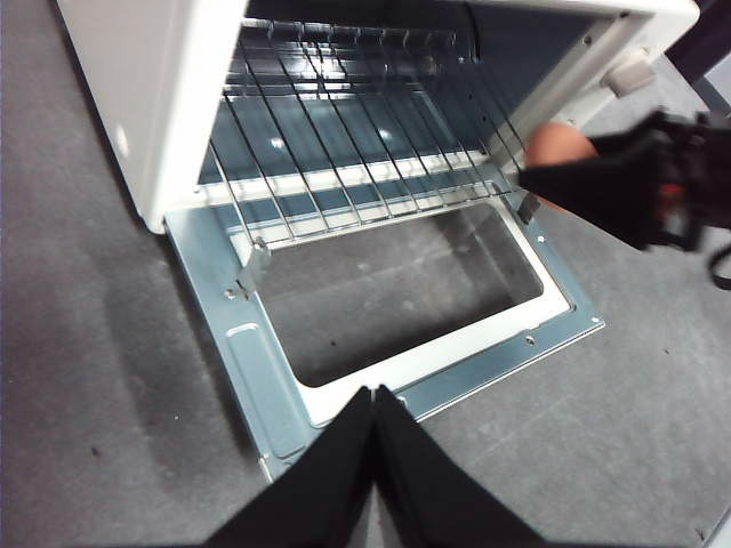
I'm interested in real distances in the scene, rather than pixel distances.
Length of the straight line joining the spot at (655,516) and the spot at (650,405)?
9.6 cm

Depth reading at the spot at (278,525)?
7.0 cm

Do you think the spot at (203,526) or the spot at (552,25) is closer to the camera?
The spot at (203,526)

